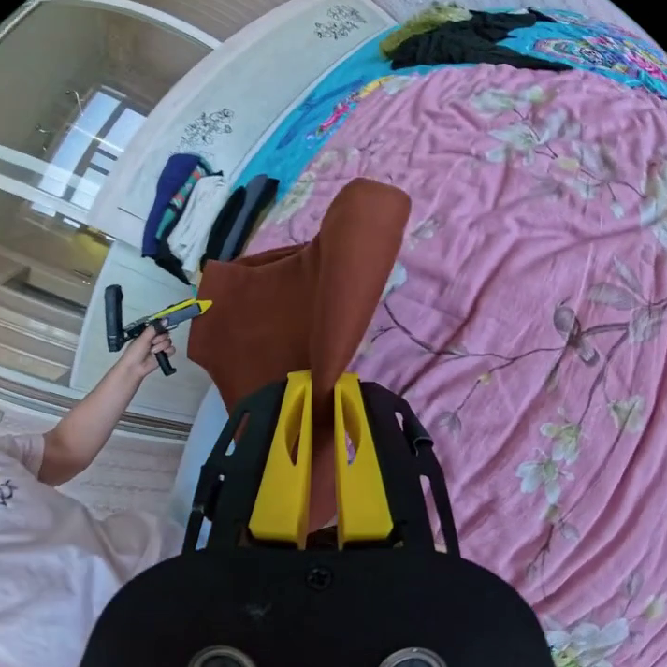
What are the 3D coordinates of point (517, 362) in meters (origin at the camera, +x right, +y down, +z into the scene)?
(0.192, 0.024, 0.232)

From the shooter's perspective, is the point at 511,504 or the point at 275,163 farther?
the point at 275,163

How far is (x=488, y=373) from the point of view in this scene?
24.7 centimetres

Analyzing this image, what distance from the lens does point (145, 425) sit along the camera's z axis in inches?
61.94

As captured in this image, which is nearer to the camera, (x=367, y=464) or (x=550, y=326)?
(x=367, y=464)

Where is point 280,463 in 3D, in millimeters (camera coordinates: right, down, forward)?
(-16, 39, 71)

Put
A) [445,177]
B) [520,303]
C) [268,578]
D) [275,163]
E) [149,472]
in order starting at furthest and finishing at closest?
[149,472] > [275,163] > [445,177] > [520,303] > [268,578]

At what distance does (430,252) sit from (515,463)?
0.279 m

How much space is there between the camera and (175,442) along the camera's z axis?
175.3 centimetres

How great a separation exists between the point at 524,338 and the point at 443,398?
0.363ft

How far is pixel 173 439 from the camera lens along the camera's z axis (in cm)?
173.7

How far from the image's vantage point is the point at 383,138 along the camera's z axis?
0.528m

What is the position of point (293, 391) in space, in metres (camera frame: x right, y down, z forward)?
(-0.016, 0.023, 0.100)

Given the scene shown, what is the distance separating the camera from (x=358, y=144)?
1.927 ft

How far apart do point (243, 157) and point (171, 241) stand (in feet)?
2.202

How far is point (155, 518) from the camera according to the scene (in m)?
0.301

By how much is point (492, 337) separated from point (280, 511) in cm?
28.0

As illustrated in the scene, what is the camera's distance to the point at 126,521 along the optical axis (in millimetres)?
266

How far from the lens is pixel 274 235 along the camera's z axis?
65.0 cm

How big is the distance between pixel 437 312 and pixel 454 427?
0.137 meters

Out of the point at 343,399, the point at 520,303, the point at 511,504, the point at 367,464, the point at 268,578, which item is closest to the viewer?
the point at 268,578

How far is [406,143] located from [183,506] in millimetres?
901

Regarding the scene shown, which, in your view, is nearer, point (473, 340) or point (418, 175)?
point (473, 340)
